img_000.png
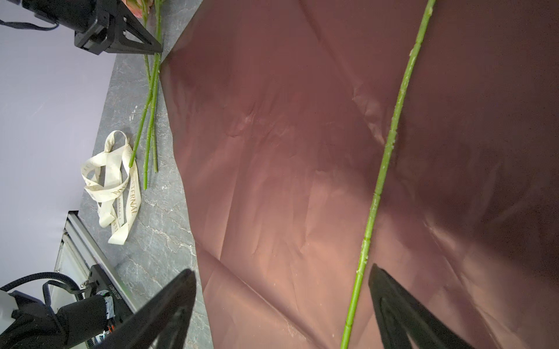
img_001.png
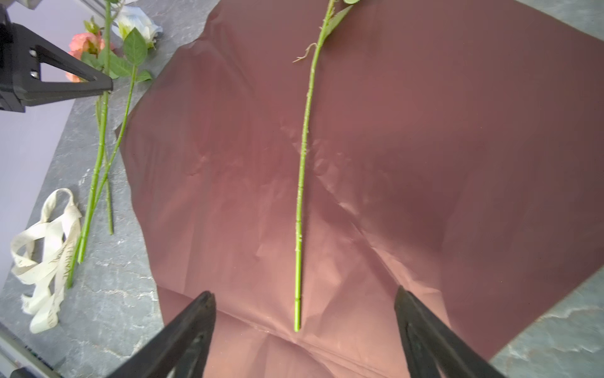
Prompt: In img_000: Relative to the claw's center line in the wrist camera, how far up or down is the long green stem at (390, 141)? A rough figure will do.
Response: 3 cm up

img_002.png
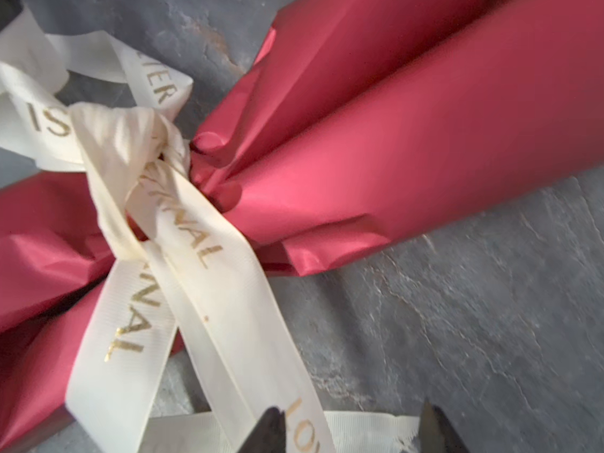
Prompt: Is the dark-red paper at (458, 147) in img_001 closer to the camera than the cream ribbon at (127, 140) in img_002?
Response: no

